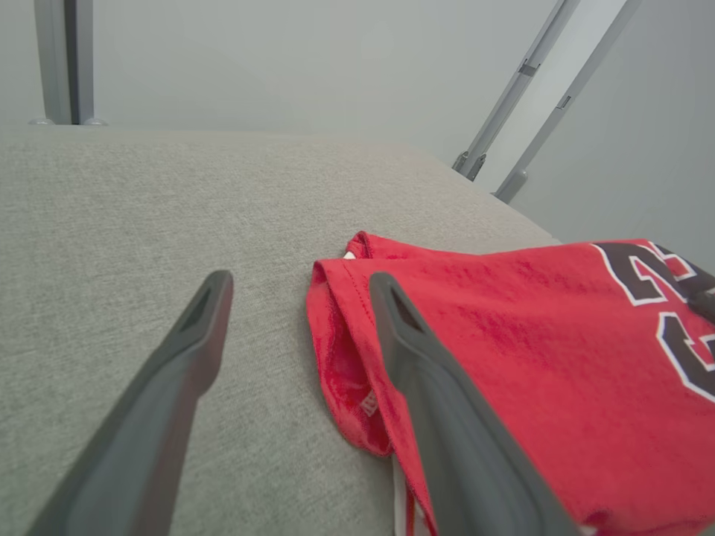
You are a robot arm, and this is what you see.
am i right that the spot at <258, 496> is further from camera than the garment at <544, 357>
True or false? false
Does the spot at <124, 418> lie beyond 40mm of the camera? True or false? true
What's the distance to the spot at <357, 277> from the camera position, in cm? About 18.7cm.
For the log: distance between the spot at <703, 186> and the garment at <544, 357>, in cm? I get 89.7cm.
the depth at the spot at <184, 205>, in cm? Its depth is about 21.2cm.
